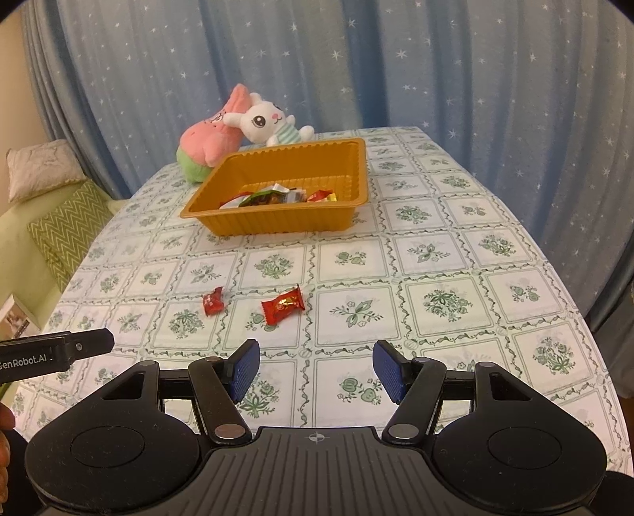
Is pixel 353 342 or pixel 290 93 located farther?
pixel 290 93

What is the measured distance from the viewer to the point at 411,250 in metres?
0.360

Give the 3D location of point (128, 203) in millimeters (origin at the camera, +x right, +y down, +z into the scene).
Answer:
(-482, -184, 639)

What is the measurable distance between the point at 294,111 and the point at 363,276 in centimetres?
70.8

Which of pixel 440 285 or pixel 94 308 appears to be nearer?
pixel 440 285

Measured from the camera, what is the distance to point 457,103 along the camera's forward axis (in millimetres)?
688

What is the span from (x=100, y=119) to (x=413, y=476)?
156.6cm

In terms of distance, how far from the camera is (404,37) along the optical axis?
576 mm

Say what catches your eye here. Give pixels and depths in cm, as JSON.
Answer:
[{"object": "white bunny plush", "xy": [274, 123], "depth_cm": 57.1}, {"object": "orange tray", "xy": [277, 222], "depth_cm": 40.4}]

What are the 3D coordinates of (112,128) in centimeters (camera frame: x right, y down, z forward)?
(-93.4, -67.0, 100.0)

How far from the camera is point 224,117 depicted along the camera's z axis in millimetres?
553

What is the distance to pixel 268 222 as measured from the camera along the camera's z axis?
406mm

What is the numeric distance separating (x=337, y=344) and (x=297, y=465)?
235 mm

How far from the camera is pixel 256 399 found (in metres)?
0.249

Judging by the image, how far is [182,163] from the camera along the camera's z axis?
1.903 feet

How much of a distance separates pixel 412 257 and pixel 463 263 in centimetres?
6.4

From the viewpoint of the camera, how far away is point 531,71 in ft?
1.602

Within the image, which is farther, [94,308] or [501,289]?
[94,308]
